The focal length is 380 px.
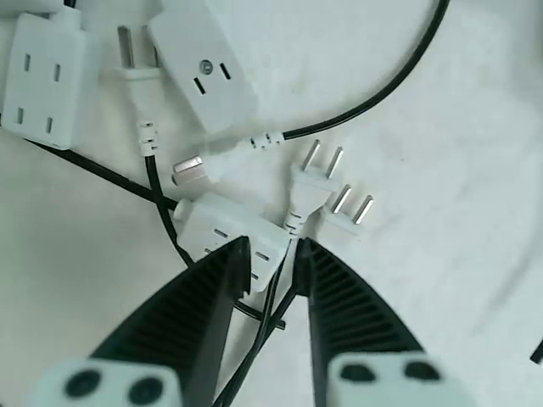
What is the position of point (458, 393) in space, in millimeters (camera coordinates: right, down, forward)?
(33, 35, 71)

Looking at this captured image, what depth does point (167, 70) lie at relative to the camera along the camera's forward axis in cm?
15.7

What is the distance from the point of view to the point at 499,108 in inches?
6.94

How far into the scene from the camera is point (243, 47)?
168 millimetres

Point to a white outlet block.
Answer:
(227, 233)

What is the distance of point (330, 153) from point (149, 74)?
0.287 ft

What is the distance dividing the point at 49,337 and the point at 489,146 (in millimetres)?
264

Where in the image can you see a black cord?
(277, 314)

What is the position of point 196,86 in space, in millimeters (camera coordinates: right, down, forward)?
(-34, -48, 157)

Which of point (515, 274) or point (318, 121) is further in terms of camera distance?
point (515, 274)

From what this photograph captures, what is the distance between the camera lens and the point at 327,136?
7.16 inches

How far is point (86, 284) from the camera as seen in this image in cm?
21.4

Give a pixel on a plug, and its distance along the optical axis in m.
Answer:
(128,52), 0.162 m

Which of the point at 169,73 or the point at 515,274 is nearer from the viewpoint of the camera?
the point at 169,73

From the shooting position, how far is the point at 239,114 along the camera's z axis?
162 mm

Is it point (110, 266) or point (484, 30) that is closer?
point (484, 30)

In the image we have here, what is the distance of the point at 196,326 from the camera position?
9.1cm

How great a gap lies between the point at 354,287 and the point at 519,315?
6.56 inches

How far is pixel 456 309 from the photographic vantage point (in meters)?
0.217

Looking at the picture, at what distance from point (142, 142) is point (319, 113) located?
82 mm
